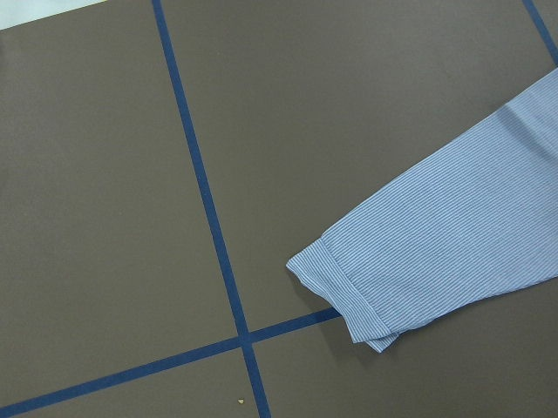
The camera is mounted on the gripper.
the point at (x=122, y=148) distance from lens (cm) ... 42
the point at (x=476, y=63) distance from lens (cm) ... 44
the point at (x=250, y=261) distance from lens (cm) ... 39
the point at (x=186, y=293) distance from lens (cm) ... 39
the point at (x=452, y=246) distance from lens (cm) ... 39
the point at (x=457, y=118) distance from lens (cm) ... 42
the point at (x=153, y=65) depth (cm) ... 44
